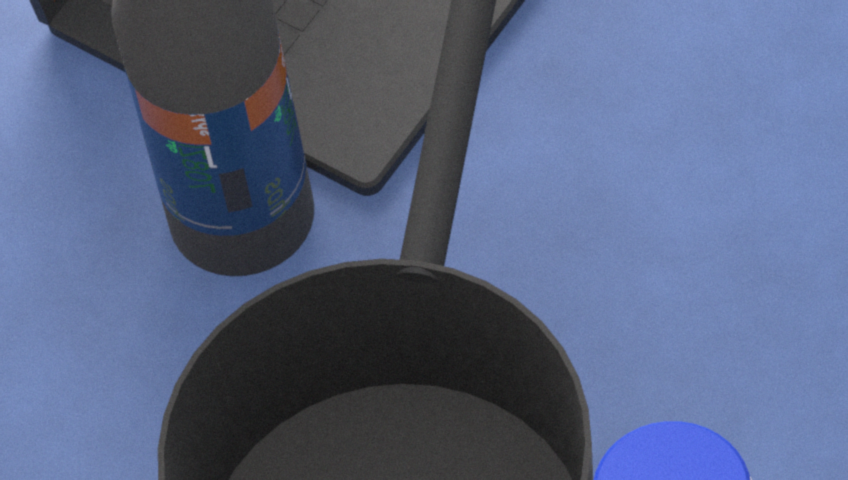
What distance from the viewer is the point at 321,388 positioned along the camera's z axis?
1785 millimetres

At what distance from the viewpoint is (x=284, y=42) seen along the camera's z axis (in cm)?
189.9

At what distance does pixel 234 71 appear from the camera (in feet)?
5.556

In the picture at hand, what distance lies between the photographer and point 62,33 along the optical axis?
1.920 m

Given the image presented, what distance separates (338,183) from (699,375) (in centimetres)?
21.8

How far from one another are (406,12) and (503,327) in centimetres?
25.5

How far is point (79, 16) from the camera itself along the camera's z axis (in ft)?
6.302

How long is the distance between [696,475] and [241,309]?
0.777 feet

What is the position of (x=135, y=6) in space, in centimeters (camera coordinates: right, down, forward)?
(-13.4, -10.8, 167.6)

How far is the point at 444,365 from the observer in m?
1.773

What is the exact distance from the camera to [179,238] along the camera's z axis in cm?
183.6

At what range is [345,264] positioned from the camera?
1.705m

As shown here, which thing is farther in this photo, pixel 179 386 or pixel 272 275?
pixel 272 275

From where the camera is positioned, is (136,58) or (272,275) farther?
(272,275)

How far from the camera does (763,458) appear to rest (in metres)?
1.762

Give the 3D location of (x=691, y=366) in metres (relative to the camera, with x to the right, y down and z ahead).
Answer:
(0.133, 0.063, 1.792)

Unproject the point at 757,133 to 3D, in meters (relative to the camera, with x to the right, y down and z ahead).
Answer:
(0.172, -0.055, 1.860)

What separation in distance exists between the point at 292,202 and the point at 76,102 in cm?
15.9

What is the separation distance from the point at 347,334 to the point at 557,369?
0.120m

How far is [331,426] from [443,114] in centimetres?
17.2
